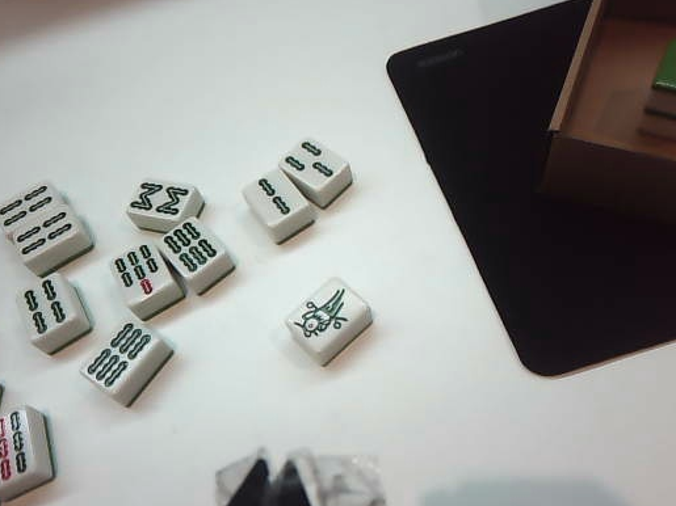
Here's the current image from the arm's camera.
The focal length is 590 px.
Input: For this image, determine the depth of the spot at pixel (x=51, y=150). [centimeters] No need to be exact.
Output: I'd estimate 50 centimeters.
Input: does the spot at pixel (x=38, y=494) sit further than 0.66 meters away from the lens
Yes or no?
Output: no
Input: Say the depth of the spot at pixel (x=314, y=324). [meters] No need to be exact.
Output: About 0.35 meters from the camera.
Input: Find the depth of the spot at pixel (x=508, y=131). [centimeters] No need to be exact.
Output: 43 centimeters, roughly.
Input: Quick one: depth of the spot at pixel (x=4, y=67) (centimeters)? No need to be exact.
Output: 57 centimeters from the camera.
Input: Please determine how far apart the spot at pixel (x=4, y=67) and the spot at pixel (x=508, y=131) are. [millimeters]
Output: It's about 470 millimeters.
